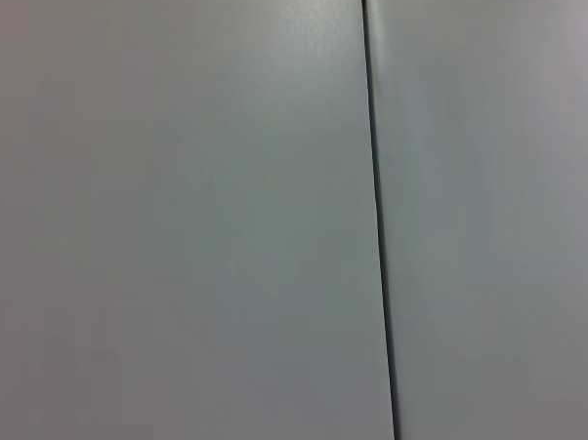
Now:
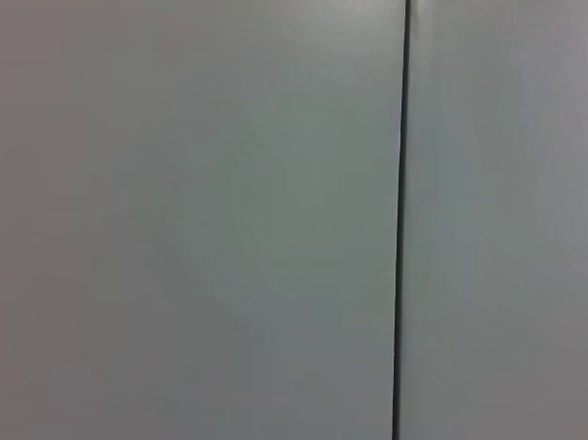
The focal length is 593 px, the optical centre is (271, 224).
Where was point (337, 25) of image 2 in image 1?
[302, 98]
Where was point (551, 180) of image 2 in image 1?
[535, 246]
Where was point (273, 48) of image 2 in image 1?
[240, 129]
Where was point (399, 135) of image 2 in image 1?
[375, 206]
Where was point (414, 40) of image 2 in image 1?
[380, 106]
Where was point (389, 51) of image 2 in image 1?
[356, 119]
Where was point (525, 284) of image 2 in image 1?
[524, 360]
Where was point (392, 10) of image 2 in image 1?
[355, 77]
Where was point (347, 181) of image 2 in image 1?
[328, 263]
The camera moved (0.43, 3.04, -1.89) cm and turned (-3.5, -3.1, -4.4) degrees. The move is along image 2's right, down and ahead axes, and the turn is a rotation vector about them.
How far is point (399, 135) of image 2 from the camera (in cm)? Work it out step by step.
Match in image 1: (375, 206)
Lens distortion: small
With the camera's turn undone = (375, 206) rotated by (3.5, 3.1, 4.4) degrees = (411, 179)
Shift in y = 179 - 135 = 44 px
Pixels from centre = 179 - 224 = -45 px
Depth = (focal length * move down - pixels from centre * move ahead) / shift = (593 * 3.04 - (-45) * (-1.89)) / 44 = (1802.72 - 85.05) / 44 = 1717.67 / 44 = 39.0 cm
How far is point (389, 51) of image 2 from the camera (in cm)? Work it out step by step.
Match in image 1: (356, 119)
Lens distortion: small
With the camera's turn undone = (356, 119) rotated by (3.5, 3.1, 4.4) degrees = (400, 88)
Shift in y = 88 - 51 = 37 px
Pixels from centre = 88 - 224 = -136 px
Depth = (focal length * move down - pixels from centre * move ahead) / shift = (593 * 3.04 - (-136) * (-1.89)) / 37 = (1802.72 - 257.04) / 37 = 1545.68 / 37 = 41.8 cm
